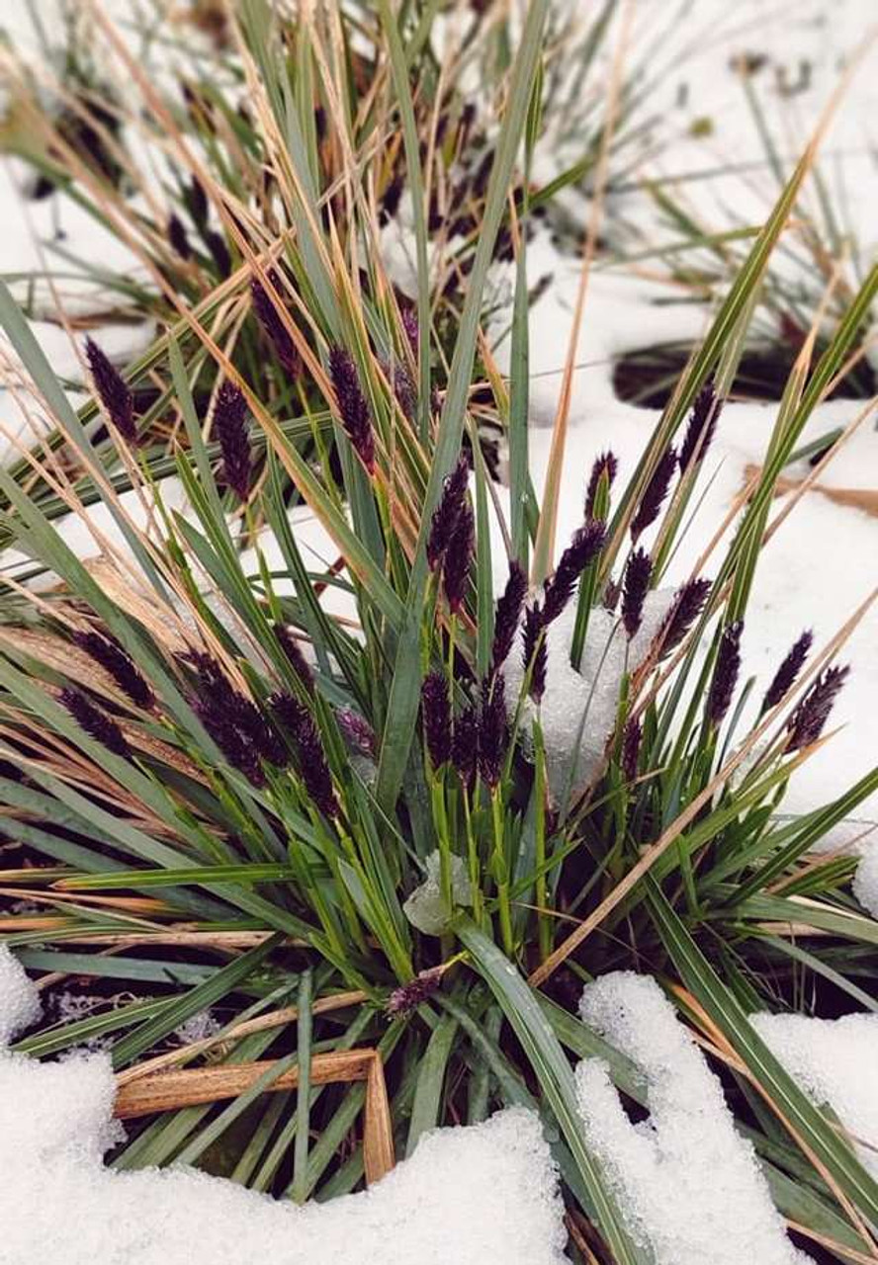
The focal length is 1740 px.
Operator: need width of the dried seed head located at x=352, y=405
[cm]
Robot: 0.6 cm
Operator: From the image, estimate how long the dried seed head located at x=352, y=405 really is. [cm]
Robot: 2.5 cm
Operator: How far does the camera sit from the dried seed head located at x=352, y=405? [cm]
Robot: 33.1 cm
